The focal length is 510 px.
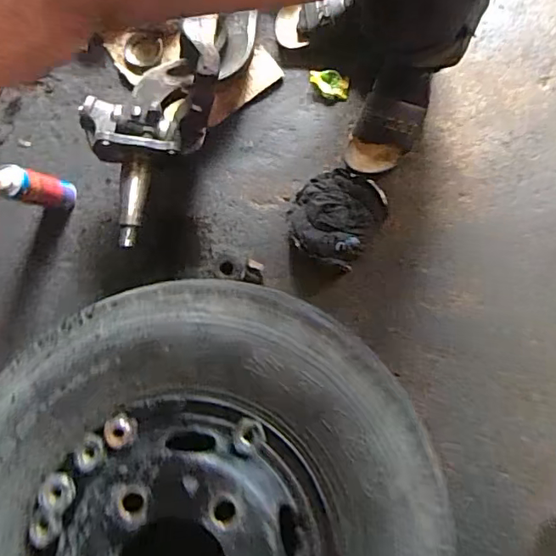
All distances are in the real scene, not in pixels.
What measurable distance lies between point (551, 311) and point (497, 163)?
0.914 ft

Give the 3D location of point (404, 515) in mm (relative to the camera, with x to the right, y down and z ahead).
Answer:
(169, 303, 708)

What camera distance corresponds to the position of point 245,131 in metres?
0.949

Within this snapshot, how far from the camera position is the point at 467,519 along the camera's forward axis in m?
0.883

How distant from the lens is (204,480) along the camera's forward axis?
72.8cm

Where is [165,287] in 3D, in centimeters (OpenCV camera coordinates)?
(-16.3, 0.8, 78.6)

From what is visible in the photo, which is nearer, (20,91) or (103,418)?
(103,418)

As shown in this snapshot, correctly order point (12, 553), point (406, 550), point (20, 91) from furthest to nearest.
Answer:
point (20, 91) → point (12, 553) → point (406, 550)

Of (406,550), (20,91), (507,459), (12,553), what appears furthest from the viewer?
(20,91)

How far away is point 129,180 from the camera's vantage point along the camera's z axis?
0.847 metres

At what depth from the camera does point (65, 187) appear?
37.85 inches

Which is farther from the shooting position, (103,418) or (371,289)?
(371,289)

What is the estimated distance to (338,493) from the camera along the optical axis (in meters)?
0.729

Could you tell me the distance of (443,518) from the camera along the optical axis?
0.732m

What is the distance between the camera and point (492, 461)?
875mm

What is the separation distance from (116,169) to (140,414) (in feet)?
1.536

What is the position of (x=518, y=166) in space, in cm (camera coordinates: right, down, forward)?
(44.6, -20.6, 88.5)

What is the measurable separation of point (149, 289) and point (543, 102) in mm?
777

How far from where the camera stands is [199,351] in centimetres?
74.0

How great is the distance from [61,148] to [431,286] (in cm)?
74.1

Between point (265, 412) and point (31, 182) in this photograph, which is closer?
point (265, 412)

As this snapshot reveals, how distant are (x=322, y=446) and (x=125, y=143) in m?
0.541
